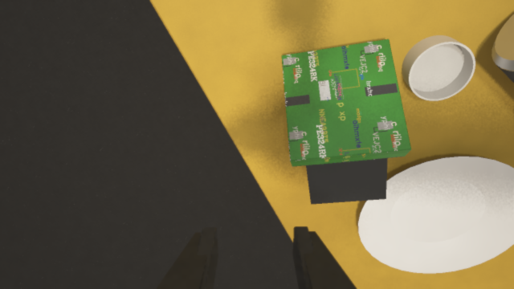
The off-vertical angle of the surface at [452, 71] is 90 degrees.
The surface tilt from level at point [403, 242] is 29 degrees.
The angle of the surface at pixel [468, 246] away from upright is 67 degrees.
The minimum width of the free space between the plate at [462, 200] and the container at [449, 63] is 52 millimeters.
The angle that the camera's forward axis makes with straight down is 33 degrees.
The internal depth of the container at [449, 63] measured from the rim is 13 millimeters.
